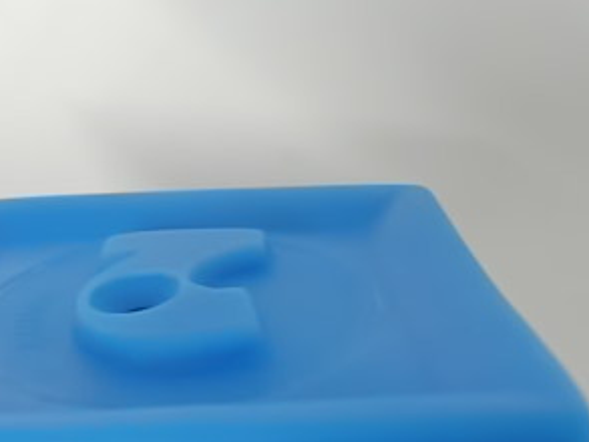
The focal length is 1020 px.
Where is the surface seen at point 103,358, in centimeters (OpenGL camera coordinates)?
(-1.5, -1.1, -8.2)

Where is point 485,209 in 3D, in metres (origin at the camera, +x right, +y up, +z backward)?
(0.031, 0.002, -0.168)

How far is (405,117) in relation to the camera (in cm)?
16.3

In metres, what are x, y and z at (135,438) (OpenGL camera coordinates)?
(-0.011, -0.015, -0.068)

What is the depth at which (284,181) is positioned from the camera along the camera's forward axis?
0.164 metres

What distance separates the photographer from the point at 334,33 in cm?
15.8

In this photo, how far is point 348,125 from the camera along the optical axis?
163 millimetres

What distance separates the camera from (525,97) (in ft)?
0.537

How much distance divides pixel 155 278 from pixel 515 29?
91mm

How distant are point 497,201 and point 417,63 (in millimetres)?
27

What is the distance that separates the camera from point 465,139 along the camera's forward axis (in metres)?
0.165

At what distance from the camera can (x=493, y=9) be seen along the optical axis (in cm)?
15.9

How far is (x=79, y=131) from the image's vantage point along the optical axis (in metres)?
0.160

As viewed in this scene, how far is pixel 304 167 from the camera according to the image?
6.45 inches
